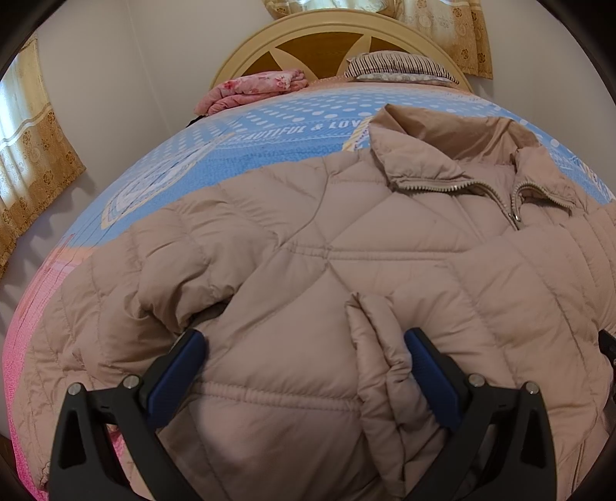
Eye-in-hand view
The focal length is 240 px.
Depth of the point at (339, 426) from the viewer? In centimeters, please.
about 7.5 centimeters

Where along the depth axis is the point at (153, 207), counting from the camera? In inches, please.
about 12.1 inches

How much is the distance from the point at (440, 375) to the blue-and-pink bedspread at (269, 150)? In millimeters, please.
about 367 millimeters

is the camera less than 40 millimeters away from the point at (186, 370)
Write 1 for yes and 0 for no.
0

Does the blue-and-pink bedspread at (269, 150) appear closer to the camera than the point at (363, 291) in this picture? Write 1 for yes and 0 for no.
0

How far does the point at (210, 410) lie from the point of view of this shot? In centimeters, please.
about 8.2 centimeters

